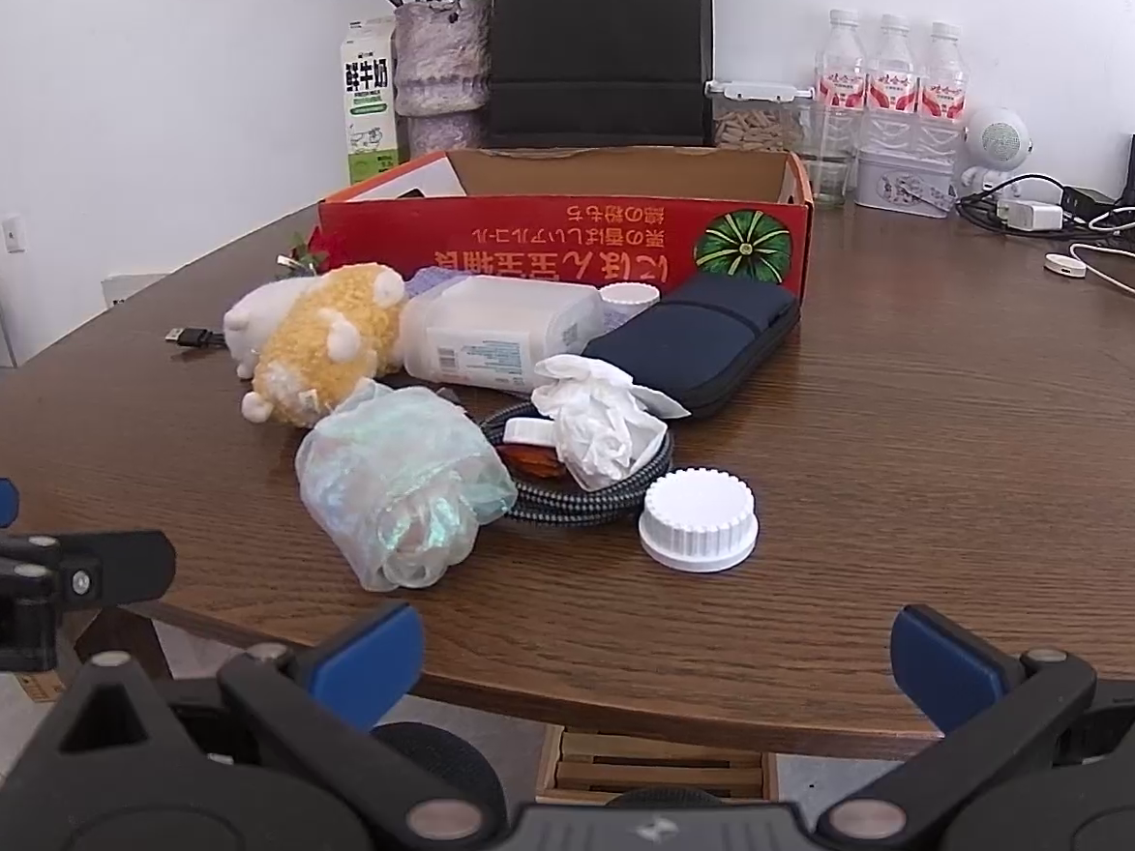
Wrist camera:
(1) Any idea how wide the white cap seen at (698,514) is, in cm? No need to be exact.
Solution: Something like 4 centimetres.
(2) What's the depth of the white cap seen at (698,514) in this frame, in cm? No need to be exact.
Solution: It's roughly 24 centimetres from the lens.
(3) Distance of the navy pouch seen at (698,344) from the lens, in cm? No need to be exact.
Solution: Roughly 34 centimetres.
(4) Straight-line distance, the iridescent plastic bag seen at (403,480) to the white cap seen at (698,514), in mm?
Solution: roughly 98 millimetres
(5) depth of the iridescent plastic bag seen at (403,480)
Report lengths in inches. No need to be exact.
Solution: It's 8 inches away.
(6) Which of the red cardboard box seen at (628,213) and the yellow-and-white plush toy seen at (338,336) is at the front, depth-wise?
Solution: The yellow-and-white plush toy is the nearer one.
